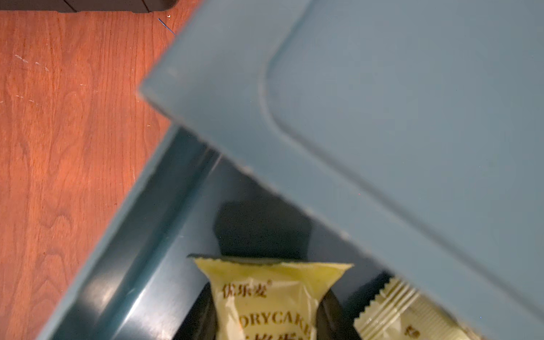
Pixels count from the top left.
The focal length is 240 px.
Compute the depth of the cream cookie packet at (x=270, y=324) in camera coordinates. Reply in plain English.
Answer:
Roughly 7.0 centimeters from the viewpoint.
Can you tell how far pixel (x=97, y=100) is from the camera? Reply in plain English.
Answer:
23.8 centimeters.
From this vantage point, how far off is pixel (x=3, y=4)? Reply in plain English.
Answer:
Close to 19.9 centimeters.
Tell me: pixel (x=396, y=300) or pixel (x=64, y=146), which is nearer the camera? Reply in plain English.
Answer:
Pixel (x=396, y=300) sits closer.
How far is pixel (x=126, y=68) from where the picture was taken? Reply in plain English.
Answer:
Somewhere near 24.4 centimeters.
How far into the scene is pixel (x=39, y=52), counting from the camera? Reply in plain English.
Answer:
23.1 centimeters.
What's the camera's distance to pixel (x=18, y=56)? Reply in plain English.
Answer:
Roughly 22.8 centimeters from the viewpoint.
